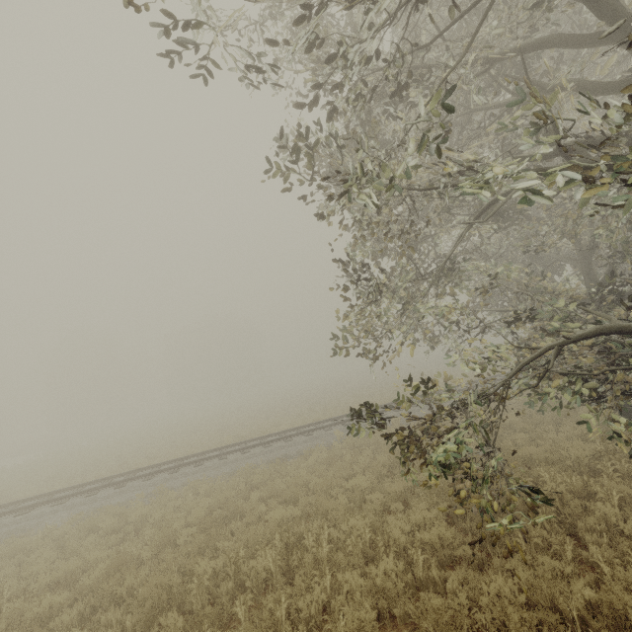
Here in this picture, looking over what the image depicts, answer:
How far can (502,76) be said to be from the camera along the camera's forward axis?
765cm

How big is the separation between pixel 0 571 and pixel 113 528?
282 centimetres

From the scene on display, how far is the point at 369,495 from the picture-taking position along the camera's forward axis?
9023mm

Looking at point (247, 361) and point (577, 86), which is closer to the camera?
point (577, 86)

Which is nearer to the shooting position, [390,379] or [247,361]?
[390,379]

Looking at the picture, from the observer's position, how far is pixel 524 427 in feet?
38.1

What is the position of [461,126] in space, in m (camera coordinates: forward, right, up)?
(8.32, 3.84, 4.98)

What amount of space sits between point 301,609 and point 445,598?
2439 mm

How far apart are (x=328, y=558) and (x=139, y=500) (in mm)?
9796

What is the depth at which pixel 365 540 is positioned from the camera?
663cm

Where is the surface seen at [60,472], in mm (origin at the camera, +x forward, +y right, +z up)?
(20125, -16257, -9968)

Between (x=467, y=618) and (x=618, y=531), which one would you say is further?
(x=618, y=531)

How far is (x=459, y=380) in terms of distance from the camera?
6.46m

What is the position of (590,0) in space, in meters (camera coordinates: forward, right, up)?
(4.53, 3.93, 4.52)

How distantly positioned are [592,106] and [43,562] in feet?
48.5

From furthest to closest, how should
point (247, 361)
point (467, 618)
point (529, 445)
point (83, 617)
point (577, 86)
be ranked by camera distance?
point (247, 361), point (529, 445), point (83, 617), point (577, 86), point (467, 618)

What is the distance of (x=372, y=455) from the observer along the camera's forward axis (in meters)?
12.4

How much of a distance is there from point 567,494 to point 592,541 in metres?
0.89

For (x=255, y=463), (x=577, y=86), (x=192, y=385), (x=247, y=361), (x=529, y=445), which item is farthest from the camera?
(x=247, y=361)
